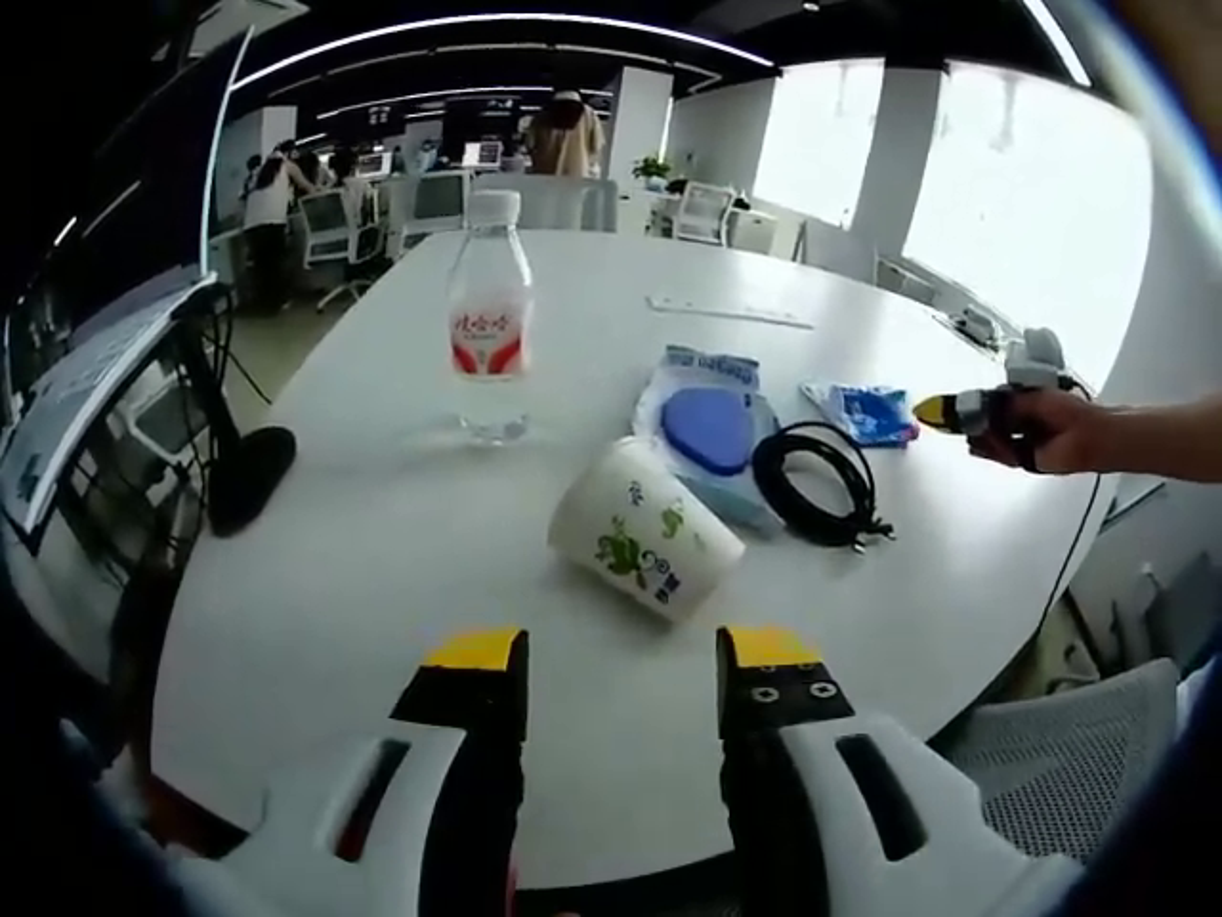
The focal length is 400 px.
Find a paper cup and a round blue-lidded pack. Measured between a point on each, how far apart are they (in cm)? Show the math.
Paper cup: at (644, 530), depth ~ 17.7 cm
Round blue-lidded pack: at (711, 432), depth ~ 30.6 cm
Difference across the image ~ 7.7 cm
Depth difference = 30.6 - 17.7 = 12.9 cm
Total distance = sqrt(difference across the image**2 + depth difference**2) = sqrt(7.7**2 + 12.9**2) = 15.0 cm
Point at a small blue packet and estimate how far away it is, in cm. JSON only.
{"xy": [871, 409], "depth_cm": 38.6}
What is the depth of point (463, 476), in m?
0.26
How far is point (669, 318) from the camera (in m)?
0.52
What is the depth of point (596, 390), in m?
0.36
